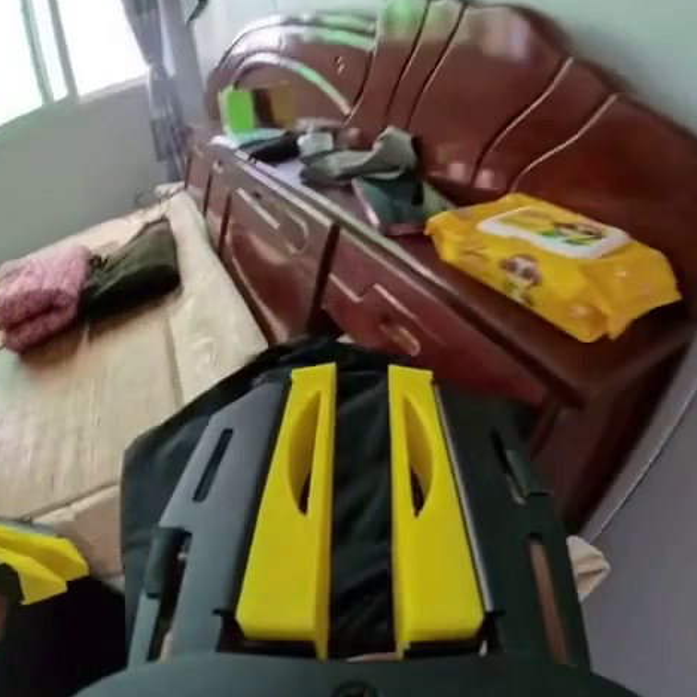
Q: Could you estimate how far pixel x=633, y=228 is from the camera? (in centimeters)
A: From the viewpoint of this photo, pixel x=633, y=228 is 30.7 cm away.
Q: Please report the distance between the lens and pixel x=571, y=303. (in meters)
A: In this image, the depth of pixel x=571, y=303 is roughly 0.274 m.
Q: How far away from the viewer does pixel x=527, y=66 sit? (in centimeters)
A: Pixel x=527, y=66 appears at a camera distance of 34.3 cm.
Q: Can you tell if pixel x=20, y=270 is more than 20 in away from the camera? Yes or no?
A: yes
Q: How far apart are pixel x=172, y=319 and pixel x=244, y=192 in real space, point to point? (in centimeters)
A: Measured in 3D, the distance from pixel x=172, y=319 to pixel x=244, y=192 is 40.5 cm.
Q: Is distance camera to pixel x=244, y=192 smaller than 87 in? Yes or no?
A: yes
